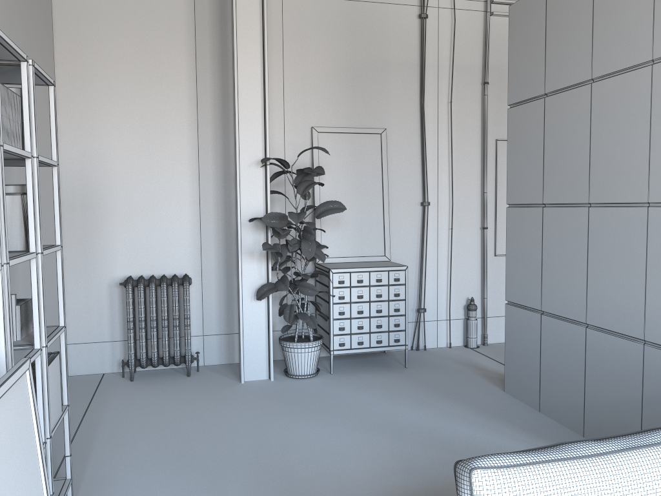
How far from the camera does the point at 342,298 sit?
18.0ft

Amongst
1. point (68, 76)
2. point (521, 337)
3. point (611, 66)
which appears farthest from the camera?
point (68, 76)

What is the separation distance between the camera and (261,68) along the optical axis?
5.18 metres

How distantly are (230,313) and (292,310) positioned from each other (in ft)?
3.27

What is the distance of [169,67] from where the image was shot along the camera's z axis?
5.59m

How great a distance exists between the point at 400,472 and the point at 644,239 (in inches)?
79.4

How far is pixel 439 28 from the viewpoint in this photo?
6.26 metres

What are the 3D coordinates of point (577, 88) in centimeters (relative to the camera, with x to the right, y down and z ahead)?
(169, -110, 393)

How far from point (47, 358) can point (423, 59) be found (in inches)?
195

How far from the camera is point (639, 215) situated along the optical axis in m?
3.43

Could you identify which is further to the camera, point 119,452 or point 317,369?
point 317,369

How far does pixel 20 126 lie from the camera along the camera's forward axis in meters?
2.42

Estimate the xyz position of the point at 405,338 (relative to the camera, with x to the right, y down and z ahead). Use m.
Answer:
(0.75, 0.90, 5.68)

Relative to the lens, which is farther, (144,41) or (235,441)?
(144,41)

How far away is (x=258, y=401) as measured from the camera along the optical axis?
478cm

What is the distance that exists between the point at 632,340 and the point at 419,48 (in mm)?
3941

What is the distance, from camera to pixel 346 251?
237 inches

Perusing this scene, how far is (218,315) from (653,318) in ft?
13.0

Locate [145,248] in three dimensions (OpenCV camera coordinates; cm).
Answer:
(-183, 0, 565)

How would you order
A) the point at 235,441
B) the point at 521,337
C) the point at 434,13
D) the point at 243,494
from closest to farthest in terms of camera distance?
the point at 243,494, the point at 235,441, the point at 521,337, the point at 434,13

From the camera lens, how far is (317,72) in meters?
5.96

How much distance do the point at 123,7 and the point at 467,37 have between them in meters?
3.60

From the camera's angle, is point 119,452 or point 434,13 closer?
point 119,452
